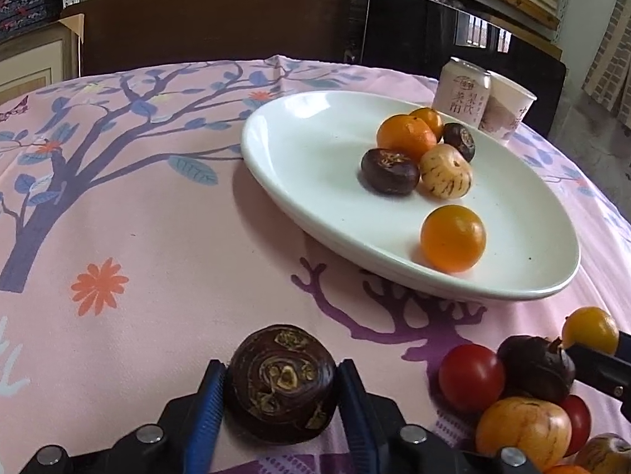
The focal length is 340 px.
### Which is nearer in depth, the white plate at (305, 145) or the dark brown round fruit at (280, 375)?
The dark brown round fruit.

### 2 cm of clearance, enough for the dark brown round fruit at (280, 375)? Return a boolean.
False

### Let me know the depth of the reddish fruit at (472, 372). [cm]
~11.9 cm.

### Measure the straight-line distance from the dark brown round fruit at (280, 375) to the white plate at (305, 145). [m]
~0.199 m.

